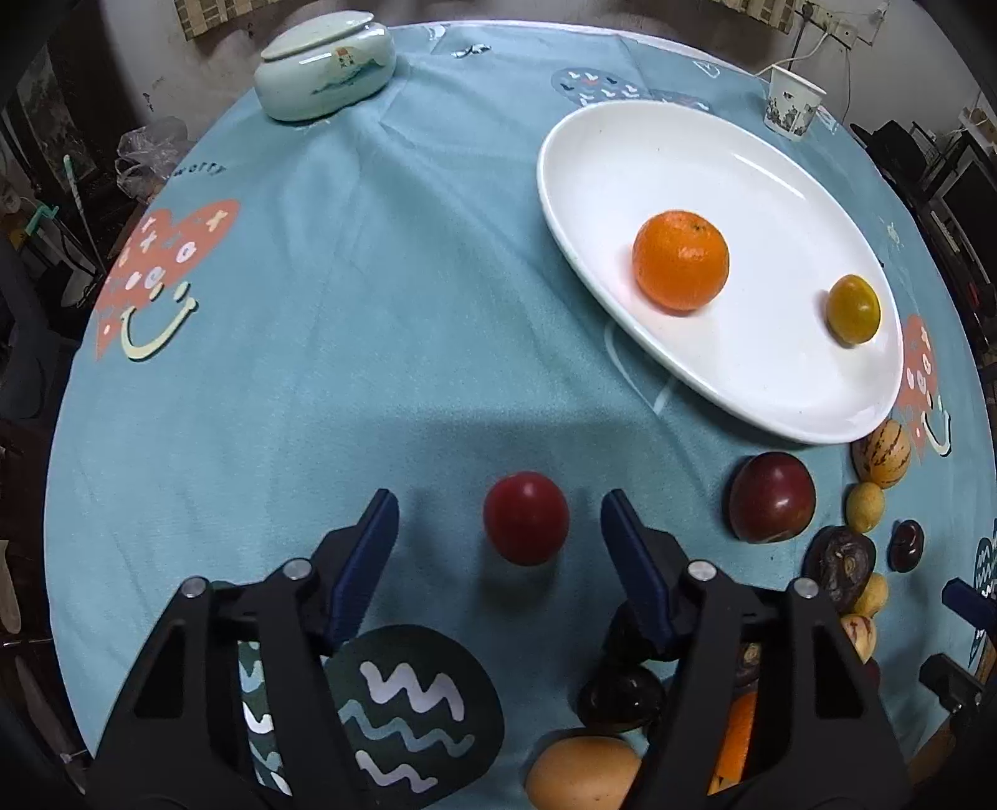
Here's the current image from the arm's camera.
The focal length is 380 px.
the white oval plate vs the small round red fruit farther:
white oval plate
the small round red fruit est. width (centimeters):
2.8
